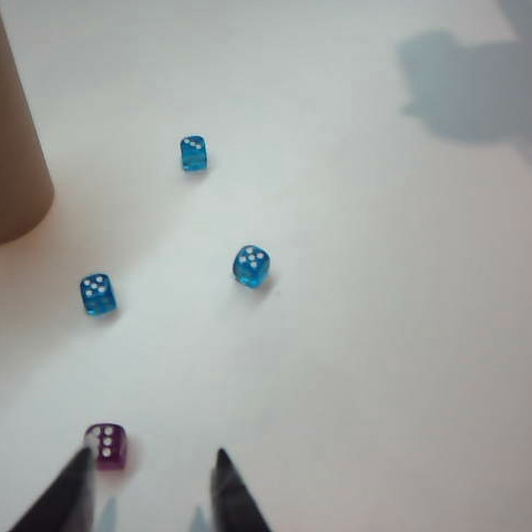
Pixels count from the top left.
Q: Suppose the blue dice at pixel (x=252, y=263) and the tiny purple die at pixel (x=106, y=438) swapped positions. From the camera's view, which side of the tiny purple die at pixel (x=106, y=438) would the blue dice at pixel (x=252, y=263) sit on, right or left?
A: Left
Q: After swapping the positions of the tiny purple die at pixel (x=106, y=438) and the blue dice at pixel (x=252, y=263) in an editor, which side of the tiny purple die at pixel (x=106, y=438) is the blue dice at pixel (x=252, y=263) on, right or left?
A: Left
Q: If your eyes travel up the frame, which of the tiny purple die at pixel (x=106, y=438) or the blue dice at pixel (x=252, y=263) is the final one they meet?
A: The blue dice
Q: Viewed upside down, would the blue dice at pixel (x=252, y=263) look higher in the photo than the tiny purple die at pixel (x=106, y=438)?
A: No
